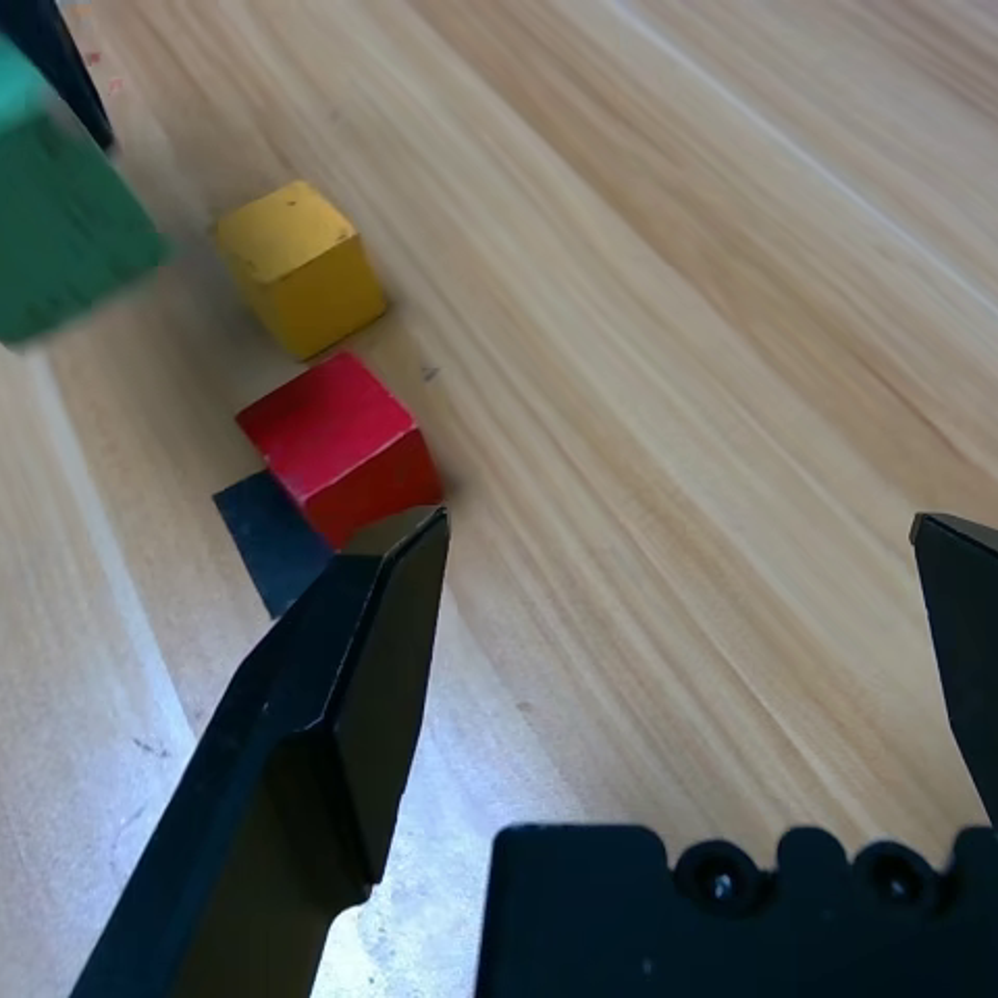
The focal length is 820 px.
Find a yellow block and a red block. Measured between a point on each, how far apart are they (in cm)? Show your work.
Yellow block: pixel (294, 250), depth ≈ 27.9 cm
Red block: pixel (339, 441), depth ≈ 23.0 cm
Gap in the image plane ≈ 7.6 cm
Depth gap = 27.9 - 23.0 = 4.9 cm
Distance = √(gap in the image plane² + depth gap²) = √(7.6² + 4.9²) = 9.0 cm
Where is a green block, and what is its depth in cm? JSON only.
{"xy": [57, 233], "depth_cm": 16.3}
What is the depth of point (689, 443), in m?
0.279
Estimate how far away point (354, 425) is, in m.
0.232
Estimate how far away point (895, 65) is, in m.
0.389
